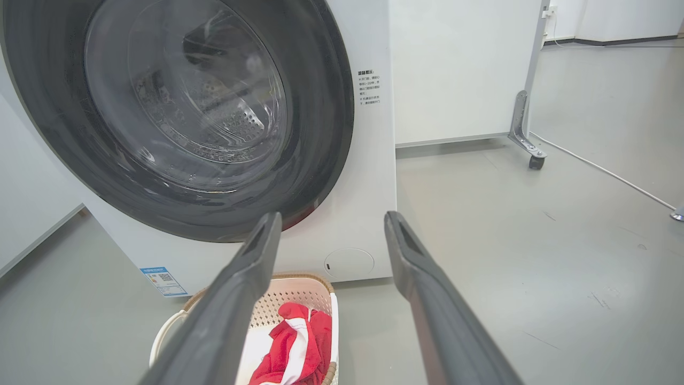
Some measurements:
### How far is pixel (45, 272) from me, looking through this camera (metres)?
0.947 metres

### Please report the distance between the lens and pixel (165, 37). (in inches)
14.7 inches

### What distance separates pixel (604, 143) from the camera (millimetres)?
1041 millimetres

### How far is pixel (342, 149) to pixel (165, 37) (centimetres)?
30.4 centimetres

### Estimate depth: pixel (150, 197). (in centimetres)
47.8 centimetres

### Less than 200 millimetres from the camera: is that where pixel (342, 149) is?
No

